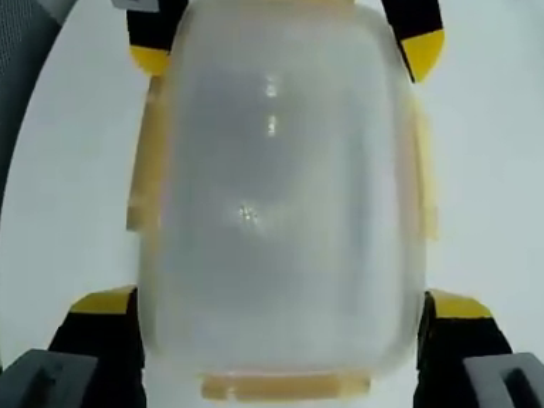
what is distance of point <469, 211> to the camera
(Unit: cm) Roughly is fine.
Estimated at 19 centimeters.

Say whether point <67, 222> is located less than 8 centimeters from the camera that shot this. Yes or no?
No

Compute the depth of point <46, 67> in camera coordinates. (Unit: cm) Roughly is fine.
I'd say 18 centimeters.

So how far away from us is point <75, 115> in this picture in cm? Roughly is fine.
The camera is 18 centimeters from point <75, 115>.

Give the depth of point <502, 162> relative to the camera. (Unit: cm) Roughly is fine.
20 centimeters from the camera.

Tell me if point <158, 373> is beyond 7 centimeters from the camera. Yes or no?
Yes

